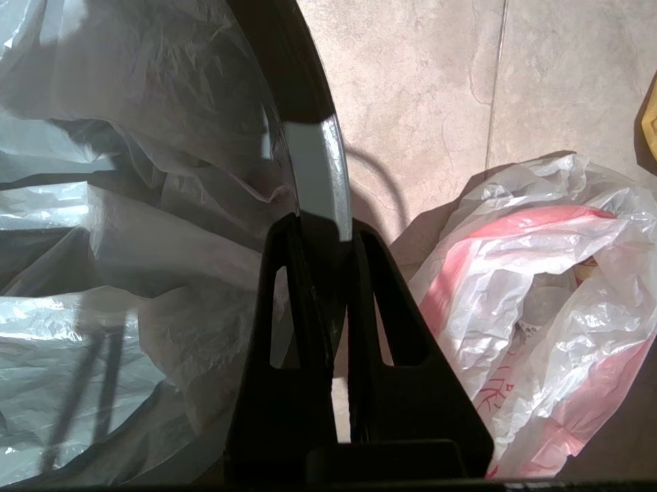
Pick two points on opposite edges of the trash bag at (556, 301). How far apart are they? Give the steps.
Actual span ≈ 22.8 cm
Edge pixels: (502, 171), (606, 420)
Span in pixels = √((606 − 502)² + (420 − 171)²) = 270 px
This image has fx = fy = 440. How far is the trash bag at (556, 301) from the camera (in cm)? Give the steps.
Distance = focal length × actual span ÷ span in pixels = 440 × 22.8 ÷ 270 = 37.2 cm
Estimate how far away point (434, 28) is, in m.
0.374
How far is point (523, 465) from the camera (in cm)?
32.1
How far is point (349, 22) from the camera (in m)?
0.362
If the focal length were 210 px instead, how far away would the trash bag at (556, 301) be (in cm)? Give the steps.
Distance = focal length × actual span ÷ span in pixels = 210 × 22.8 ÷ 270 = 17.7 cm
